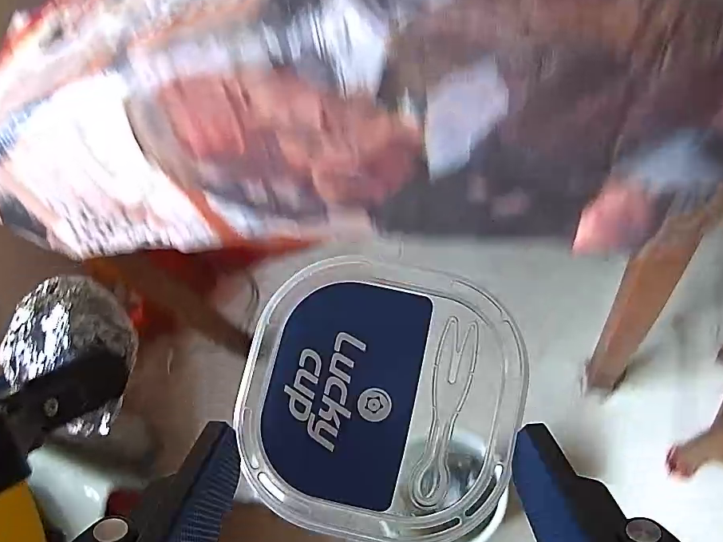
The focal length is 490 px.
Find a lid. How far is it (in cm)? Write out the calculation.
Position in the image: (378, 410)
Edges: (354, 537), (407, 268)
Apparent span = √((407 - 354)² + (537 - 268)²) = 274 px
Real span ≈ 7.1 cm
Distance = focal length · real span / apparent span = 490 · 7.1 / 274 = 12.7 cm
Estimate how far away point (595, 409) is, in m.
0.771
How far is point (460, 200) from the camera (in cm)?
31.6
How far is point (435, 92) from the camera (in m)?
0.232
